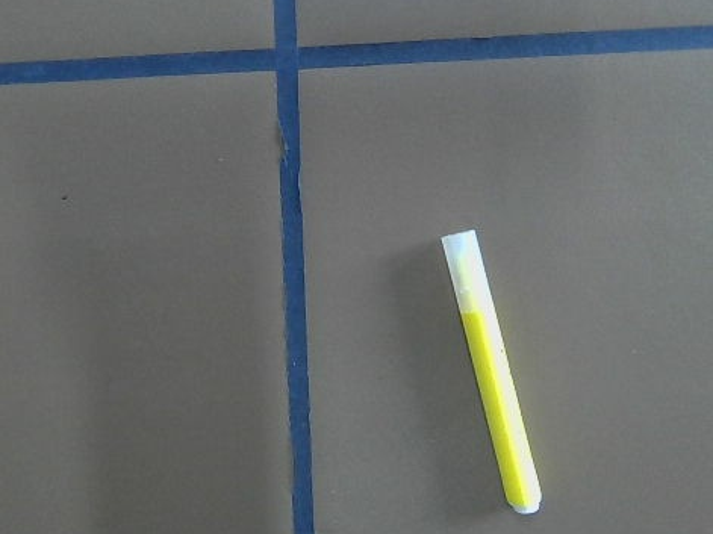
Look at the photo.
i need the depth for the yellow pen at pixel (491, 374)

323mm

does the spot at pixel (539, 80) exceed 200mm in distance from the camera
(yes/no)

yes

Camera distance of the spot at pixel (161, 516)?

341mm

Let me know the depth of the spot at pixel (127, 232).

330mm

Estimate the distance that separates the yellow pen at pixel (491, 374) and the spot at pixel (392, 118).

126mm

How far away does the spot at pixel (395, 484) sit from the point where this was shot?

337mm

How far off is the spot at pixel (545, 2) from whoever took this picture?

317mm

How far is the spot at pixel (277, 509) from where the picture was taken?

339mm

